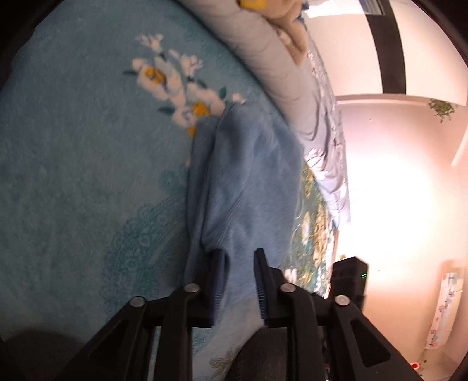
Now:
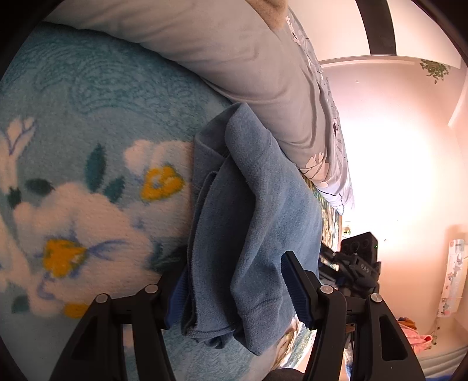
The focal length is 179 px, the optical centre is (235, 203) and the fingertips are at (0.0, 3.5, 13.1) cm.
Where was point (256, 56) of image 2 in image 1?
[286, 77]
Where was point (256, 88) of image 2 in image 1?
[284, 93]
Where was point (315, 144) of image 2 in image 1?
[315, 141]
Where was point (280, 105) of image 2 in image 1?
[294, 105]
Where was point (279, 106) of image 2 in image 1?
[293, 106]
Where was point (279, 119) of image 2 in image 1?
[292, 113]
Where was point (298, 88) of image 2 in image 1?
[306, 101]
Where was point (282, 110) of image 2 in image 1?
[295, 109]
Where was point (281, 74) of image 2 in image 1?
[297, 89]
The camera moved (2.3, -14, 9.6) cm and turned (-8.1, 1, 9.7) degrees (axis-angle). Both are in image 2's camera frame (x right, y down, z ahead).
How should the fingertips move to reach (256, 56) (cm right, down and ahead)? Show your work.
Same point in image 1: (286, 77)
Lens distortion: too large to triangulate
Depth by eye ≈ 12.6 cm
Right of the camera ≈ 1.9 cm
Down from the camera ≈ -13.8 cm
Offset = (right, down, depth) - fingertips = (1.9, -13.8, 12.6) - (0.0, 3.5, 13.1) = (1.9, -17.3, -0.5) cm
Is that point where the fingertips would close? no
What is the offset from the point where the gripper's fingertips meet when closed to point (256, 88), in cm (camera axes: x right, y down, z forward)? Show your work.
Same point in image 1: (284, 93)
Lens distortion: too large to triangulate
Depth by eye ≈ 15.4 cm
Right of the camera ≈ 2.2 cm
Down from the camera ≈ -11.6 cm
Offset = (right, down, depth) - fingertips = (2.2, -11.6, 15.4) - (0.0, 3.5, 13.1) = (2.2, -15.1, 2.3) cm
Is that point where the fingertips would close? no
